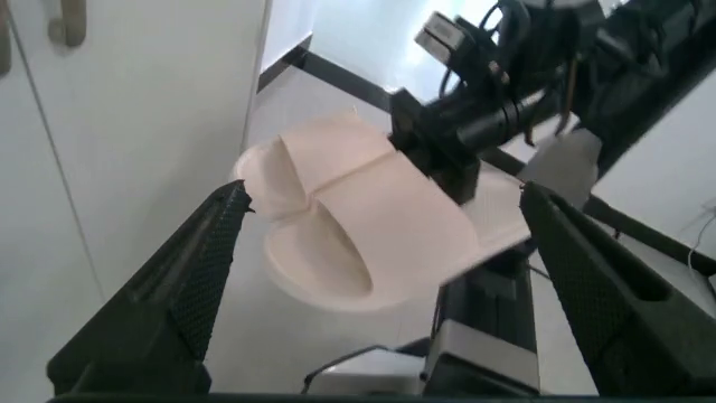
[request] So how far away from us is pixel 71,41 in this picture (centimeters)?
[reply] I'd estimate 14.8 centimeters.
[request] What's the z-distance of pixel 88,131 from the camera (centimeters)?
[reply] Estimated at 17.2 centimeters.
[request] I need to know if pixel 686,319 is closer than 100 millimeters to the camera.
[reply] Yes.
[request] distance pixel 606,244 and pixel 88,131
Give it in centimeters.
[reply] That's roughly 21.0 centimeters.
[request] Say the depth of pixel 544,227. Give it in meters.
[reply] Estimated at 0.110 meters.
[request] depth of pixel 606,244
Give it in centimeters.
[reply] It's about 8.8 centimeters away.
